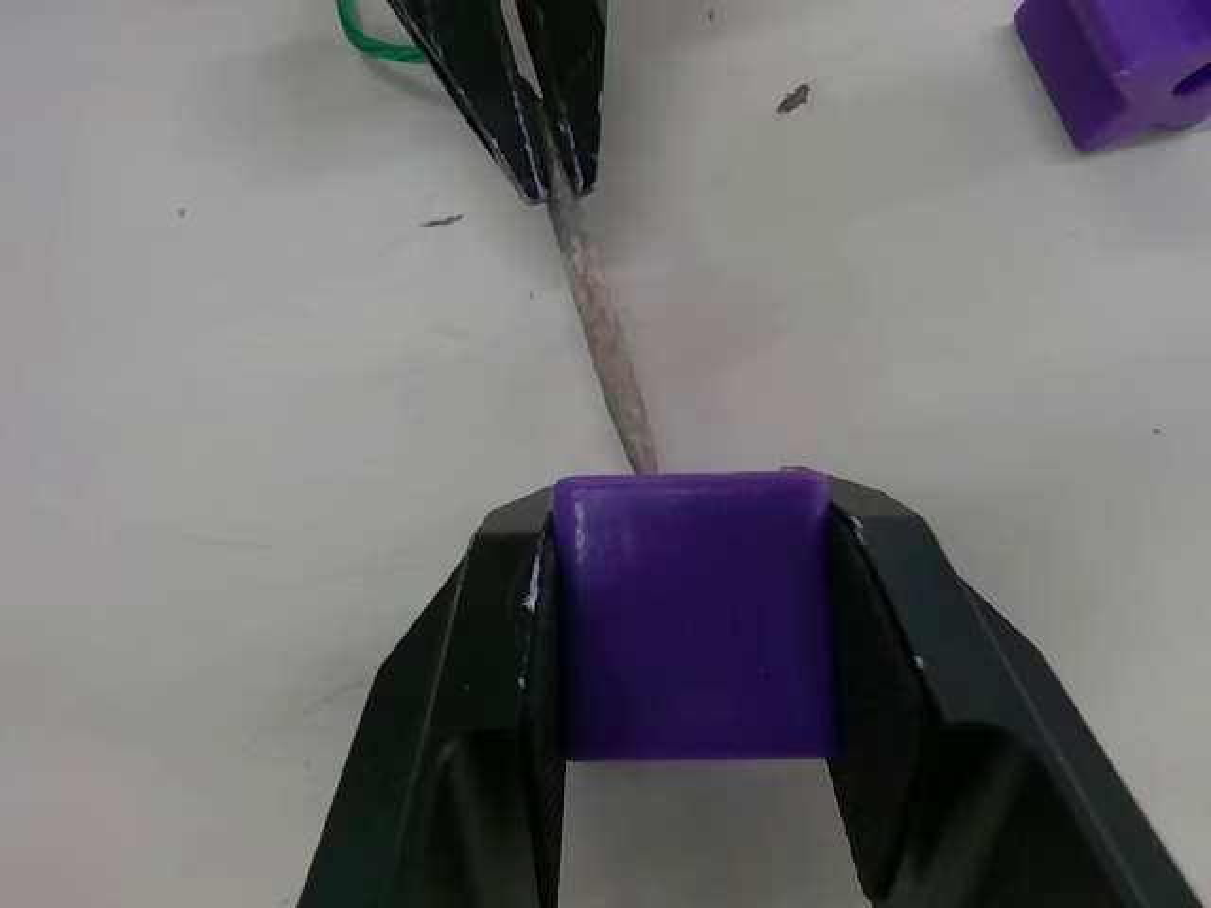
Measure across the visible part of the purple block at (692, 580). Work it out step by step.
Physical size ≈ 2.9 cm
Opposite edges: (689, 476), (698, 757)
Apparent size = √((698 − 689)² + (757 − 476)²) = 281 px
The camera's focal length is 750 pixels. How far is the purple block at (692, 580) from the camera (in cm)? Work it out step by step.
Depth = focal length × physical size ÷ apparent size = 750 × 2.9 ÷ 281 = 7.7 cm
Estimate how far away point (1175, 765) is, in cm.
9.1
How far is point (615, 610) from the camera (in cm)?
7.8
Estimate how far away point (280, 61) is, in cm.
12.8
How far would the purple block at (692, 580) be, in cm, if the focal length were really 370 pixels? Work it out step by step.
Depth = focal length × physical size ÷ apparent size = 370 × 2.9 ÷ 281 = 3.8 cm
